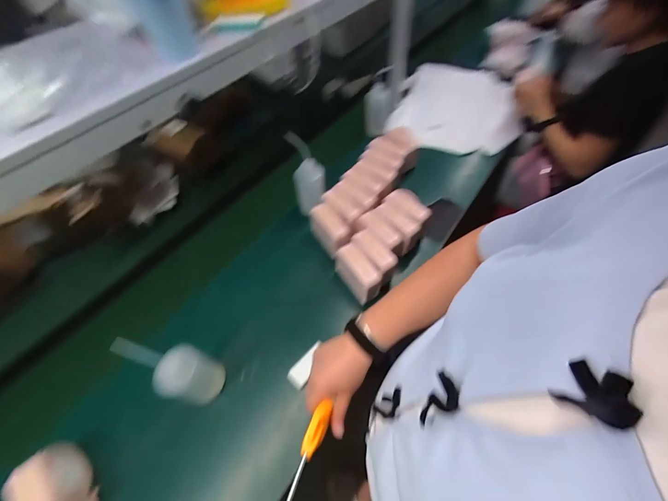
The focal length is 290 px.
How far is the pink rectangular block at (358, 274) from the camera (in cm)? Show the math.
Endpoints: (339, 248), (375, 296)
True span ≈ 14.6 cm
Span in the image = √((375 - 339)² + (296 - 248)²) = 60 px
Depth = focal length · true span / span in the image = 290 · 14.6 / 60 = 70.6 cm
